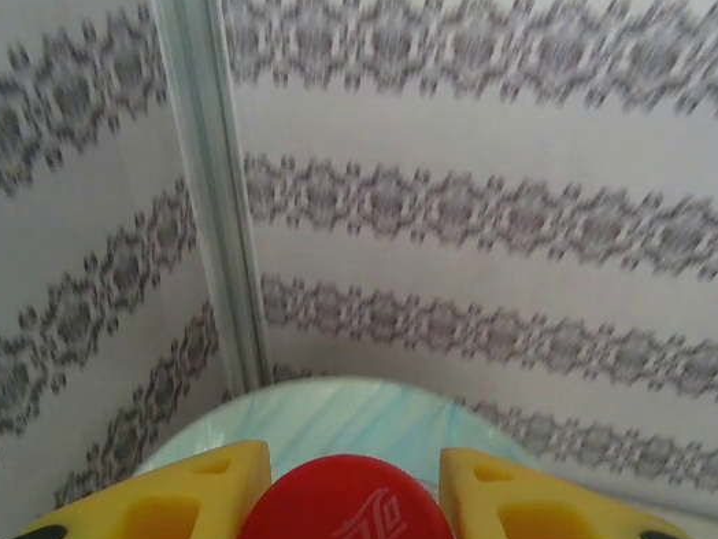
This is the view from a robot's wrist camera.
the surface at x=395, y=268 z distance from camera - 0.518 metres.
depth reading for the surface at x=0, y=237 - 0.290 metres.
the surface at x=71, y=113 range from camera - 0.327 metres.
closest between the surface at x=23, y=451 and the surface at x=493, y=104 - The surface at x=23, y=451.
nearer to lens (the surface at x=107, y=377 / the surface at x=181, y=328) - The surface at x=107, y=377.
